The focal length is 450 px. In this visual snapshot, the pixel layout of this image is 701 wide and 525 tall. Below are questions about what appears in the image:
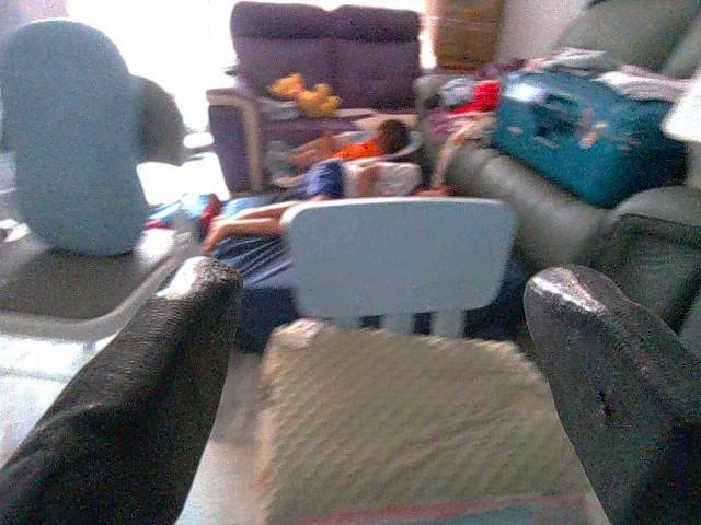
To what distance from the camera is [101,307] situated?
0.787 meters

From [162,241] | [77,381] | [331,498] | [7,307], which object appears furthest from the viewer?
[162,241]

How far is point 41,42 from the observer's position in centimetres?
84.2

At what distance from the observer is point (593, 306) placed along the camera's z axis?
79 millimetres

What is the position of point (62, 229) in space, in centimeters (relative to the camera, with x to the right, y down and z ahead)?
(-58.9, -7.3, 89.3)

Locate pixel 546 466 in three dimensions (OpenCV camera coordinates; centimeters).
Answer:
(25.3, 26.6, 58.4)

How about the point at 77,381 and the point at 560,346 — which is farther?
the point at 560,346

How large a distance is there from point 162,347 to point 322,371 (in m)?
0.608

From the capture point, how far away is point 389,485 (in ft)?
1.817

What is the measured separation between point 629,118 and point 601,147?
0.288 ft

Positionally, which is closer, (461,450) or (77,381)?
(77,381)

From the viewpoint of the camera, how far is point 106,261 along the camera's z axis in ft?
2.950

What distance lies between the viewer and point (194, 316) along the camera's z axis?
0.075 m

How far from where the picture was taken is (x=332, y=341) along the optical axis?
0.700m

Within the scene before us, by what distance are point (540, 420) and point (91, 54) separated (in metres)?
1.012

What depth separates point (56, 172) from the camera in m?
0.859

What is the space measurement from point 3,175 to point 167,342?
43.54 inches
